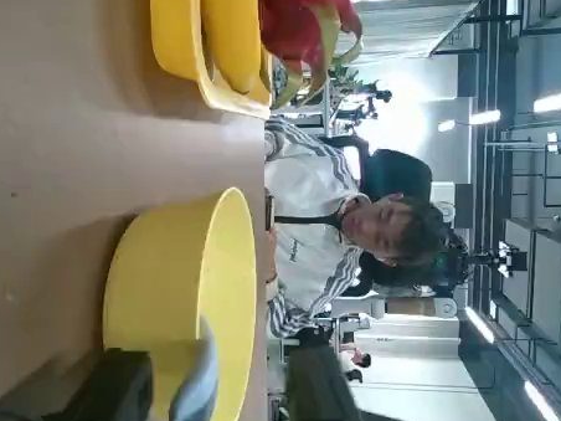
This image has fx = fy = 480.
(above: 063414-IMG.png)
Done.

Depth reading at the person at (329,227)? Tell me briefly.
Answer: Roughly 4.4 feet from the viewpoint.
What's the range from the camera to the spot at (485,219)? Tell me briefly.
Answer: Approximately 20.5 feet.
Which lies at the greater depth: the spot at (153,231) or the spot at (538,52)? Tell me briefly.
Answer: The more distant is the spot at (538,52).
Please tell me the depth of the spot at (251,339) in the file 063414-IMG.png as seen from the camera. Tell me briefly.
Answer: 0.9 feet from the camera.
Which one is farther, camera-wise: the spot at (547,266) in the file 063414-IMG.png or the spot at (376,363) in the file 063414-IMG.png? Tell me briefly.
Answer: I'd go with the spot at (376,363) in the file 063414-IMG.png.
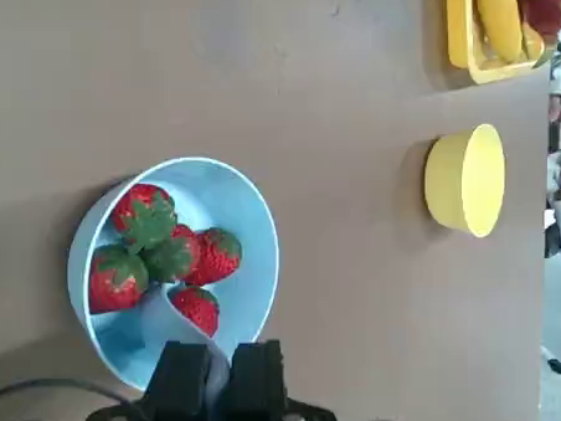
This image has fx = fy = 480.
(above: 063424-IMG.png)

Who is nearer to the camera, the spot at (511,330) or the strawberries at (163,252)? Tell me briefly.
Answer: Going with the strawberries at (163,252).
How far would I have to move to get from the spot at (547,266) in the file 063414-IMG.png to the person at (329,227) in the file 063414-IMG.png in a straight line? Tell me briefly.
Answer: About 16.8 feet.
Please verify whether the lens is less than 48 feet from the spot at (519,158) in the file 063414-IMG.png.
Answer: yes
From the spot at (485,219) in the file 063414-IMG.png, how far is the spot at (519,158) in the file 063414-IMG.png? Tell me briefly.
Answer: I get 2.8 feet.
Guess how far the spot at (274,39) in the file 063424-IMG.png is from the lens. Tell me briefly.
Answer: About 1.1 feet from the camera.
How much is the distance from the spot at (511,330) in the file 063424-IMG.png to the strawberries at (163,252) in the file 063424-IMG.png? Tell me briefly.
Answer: Just about 2.3 feet.
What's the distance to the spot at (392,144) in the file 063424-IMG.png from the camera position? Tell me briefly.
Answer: The spot at (392,144) in the file 063424-IMG.png sits about 1.5 feet away.
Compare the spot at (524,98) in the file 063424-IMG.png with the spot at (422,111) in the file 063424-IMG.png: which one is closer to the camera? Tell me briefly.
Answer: Closer: the spot at (422,111) in the file 063424-IMG.png
